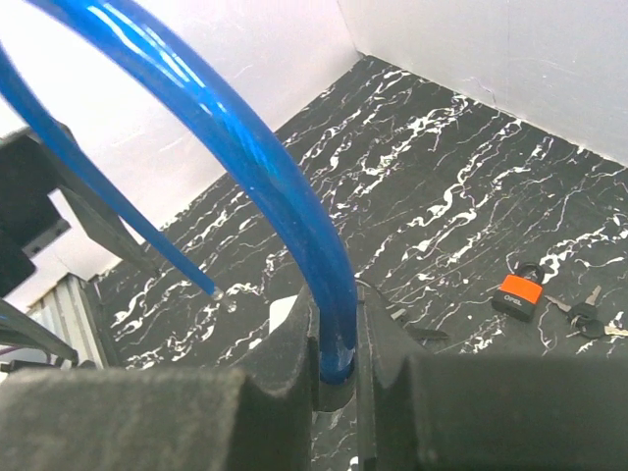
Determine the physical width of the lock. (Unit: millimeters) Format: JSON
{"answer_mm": 42}
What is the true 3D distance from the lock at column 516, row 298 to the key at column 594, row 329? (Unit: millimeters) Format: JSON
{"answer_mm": 84}
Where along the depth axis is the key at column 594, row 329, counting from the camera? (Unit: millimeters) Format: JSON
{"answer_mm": 456}
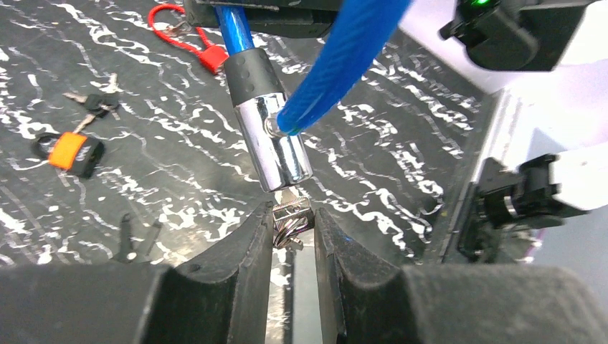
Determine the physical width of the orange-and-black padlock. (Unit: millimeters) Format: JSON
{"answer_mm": 43}
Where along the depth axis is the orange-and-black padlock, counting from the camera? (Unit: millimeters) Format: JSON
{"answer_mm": 355}
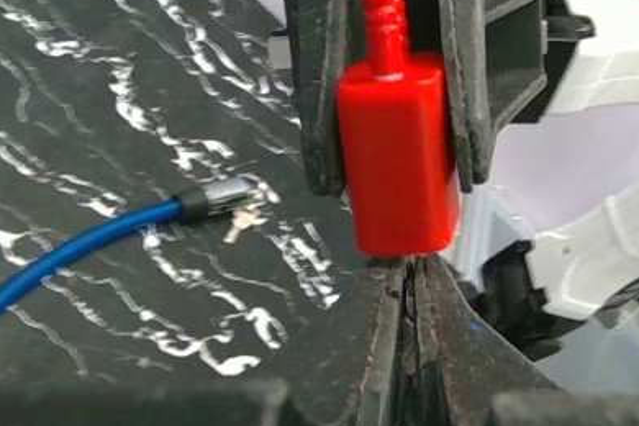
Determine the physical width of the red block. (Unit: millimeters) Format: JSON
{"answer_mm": 18}
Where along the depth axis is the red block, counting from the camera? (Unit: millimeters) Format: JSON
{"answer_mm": 115}
